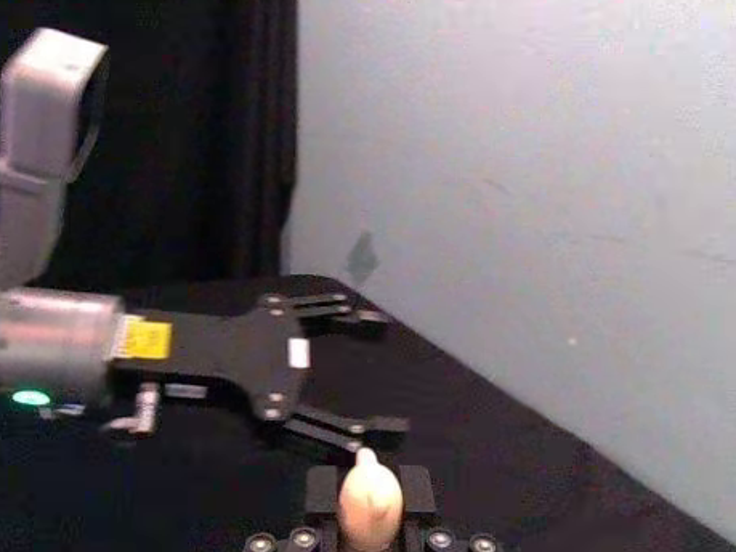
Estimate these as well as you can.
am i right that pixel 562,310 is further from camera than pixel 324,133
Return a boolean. false
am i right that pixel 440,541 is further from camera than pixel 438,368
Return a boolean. false
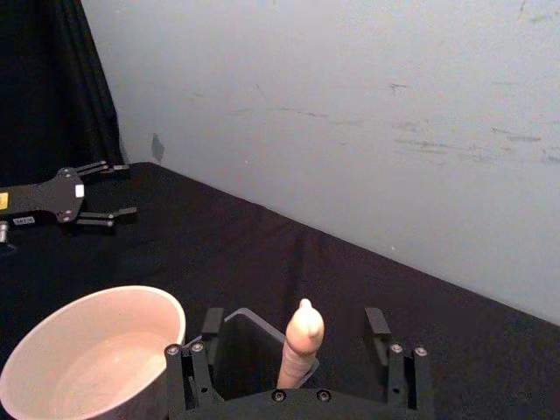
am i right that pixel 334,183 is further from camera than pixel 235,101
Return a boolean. false
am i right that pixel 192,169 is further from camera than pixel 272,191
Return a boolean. true
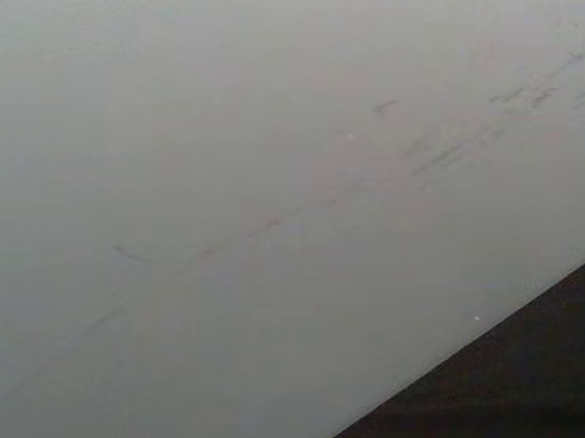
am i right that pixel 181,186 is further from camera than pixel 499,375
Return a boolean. true
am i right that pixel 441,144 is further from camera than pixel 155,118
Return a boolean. true
